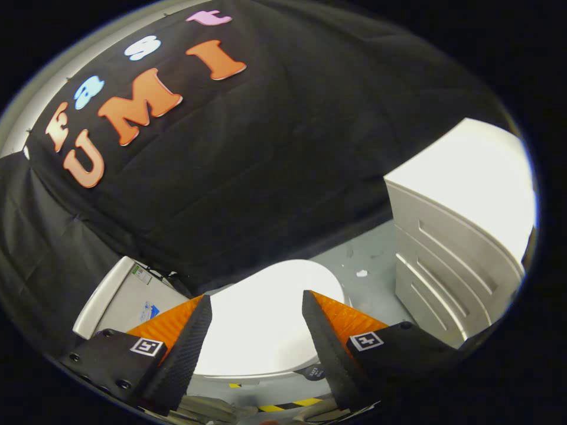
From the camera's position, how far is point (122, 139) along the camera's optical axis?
0.63 metres

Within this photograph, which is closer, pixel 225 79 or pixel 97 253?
pixel 225 79

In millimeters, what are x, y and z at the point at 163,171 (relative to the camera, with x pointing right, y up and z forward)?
(-561, 235, 778)

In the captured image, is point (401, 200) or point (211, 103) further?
point (211, 103)

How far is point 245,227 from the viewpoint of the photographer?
3.379 feet

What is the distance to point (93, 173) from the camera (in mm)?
658

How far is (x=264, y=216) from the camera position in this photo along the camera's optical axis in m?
1.02

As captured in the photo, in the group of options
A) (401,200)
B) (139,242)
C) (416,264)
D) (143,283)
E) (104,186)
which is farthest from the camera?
(139,242)

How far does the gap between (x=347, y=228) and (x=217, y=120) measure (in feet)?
3.18

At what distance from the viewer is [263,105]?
29.27 inches

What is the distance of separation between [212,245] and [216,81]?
1012 mm

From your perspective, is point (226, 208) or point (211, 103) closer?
point (211, 103)

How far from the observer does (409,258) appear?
40.6cm

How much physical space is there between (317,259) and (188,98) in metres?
1.19

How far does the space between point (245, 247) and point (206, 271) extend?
0.37 m

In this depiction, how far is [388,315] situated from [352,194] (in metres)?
0.73

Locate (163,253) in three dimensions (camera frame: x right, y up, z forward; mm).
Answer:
(-761, -300, 1039)

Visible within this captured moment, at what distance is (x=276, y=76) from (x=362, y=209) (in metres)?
0.93

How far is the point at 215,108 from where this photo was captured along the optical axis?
702 millimetres

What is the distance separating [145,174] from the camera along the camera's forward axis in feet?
2.49

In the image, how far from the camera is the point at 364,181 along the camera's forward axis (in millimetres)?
1000

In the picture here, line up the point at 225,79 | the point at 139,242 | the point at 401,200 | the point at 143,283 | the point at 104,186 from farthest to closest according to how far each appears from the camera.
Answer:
the point at 139,242
the point at 104,186
the point at 225,79
the point at 143,283
the point at 401,200

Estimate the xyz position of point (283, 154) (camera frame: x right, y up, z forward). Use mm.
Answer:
(5, 311, 868)
